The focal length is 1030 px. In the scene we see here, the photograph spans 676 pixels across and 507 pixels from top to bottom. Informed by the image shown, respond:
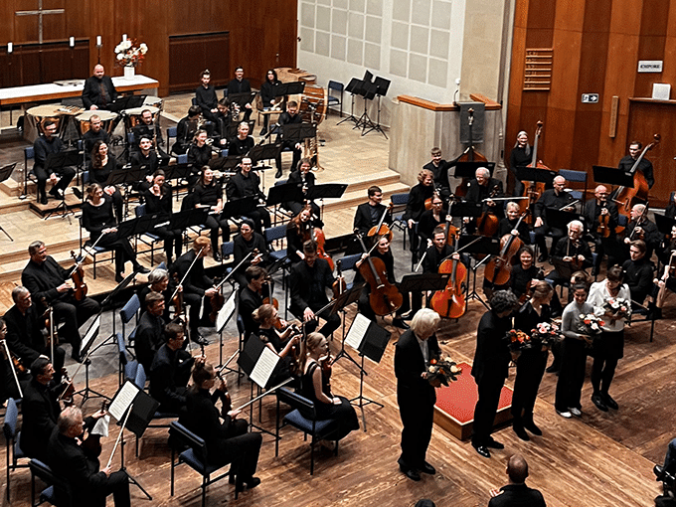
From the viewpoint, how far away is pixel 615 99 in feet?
56.9

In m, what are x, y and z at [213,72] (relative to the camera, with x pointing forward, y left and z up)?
(23.63, 2.88, 4.18)

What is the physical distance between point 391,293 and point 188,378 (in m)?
3.24

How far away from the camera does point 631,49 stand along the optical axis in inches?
673

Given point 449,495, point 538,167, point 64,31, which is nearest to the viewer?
point 449,495

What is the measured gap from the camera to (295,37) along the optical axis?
2300cm

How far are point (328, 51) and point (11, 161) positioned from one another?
7787mm

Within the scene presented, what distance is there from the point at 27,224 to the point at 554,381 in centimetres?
798

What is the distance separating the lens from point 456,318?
491 inches

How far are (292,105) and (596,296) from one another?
9.27 metres

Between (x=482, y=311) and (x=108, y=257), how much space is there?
5.03 meters

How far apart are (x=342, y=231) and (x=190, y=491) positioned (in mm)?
7270

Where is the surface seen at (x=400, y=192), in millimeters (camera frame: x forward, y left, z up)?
(17644, -1061, 1046)

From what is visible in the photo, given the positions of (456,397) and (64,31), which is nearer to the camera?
(456,397)

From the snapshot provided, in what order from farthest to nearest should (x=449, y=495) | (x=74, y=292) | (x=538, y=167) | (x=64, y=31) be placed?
1. (x=64, y=31)
2. (x=538, y=167)
3. (x=74, y=292)
4. (x=449, y=495)

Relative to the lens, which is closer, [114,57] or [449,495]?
[449,495]

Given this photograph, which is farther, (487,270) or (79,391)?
(487,270)

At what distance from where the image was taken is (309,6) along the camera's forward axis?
73.4 feet

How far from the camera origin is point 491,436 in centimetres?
1002

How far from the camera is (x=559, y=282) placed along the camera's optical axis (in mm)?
12599

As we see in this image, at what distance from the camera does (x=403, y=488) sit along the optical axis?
9.07 meters

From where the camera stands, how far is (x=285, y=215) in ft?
49.1

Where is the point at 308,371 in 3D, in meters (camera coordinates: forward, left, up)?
(9.00, 0.26, -1.03)
